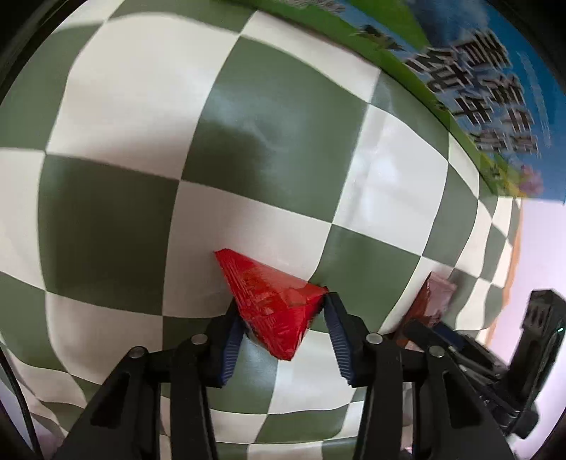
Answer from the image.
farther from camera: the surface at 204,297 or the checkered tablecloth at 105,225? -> The surface at 204,297
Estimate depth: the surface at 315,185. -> About 98 mm
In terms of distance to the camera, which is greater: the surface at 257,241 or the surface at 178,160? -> The surface at 257,241
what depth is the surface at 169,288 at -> About 90 mm
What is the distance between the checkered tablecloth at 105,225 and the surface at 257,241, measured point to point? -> About 72 mm
